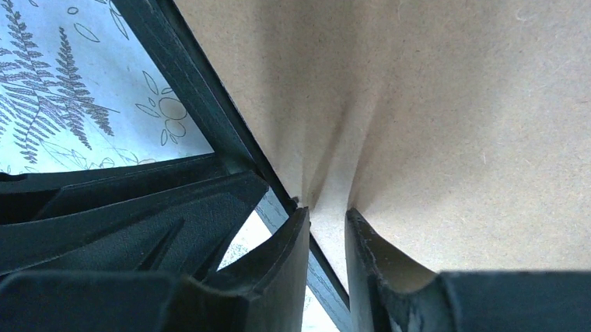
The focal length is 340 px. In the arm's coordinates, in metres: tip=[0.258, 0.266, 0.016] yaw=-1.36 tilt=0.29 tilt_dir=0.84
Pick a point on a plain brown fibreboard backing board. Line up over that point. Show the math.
Plain brown fibreboard backing board: at (442, 101)
Going straight down, the gripper lands at: (327, 209)
Error right in the image ≈ 0.040 m
Error up in the image ≈ 0.056 m
Image right, in the arm's axes = (cos(yaw), sin(yaw)) = (cos(-1.36), sin(-1.36)) = (0.209, -0.978)
Image up, in the arm's axes = (-sin(yaw), cos(yaw)) = (0.978, 0.209)
Move = error right × image right + error up × image up = 0.040 × (0.209, -0.978) + 0.056 × (0.978, 0.209) = (0.063, -0.027) m
Goal = tip + move = (0.258, 0.266) + (0.063, -0.027) = (0.321, 0.239) m
Distance to move = √(0.063² + (-0.027)²) = 0.069 m
Lined up before moving (within 0.02 m)? 0.069 ≥ 0.02, so no
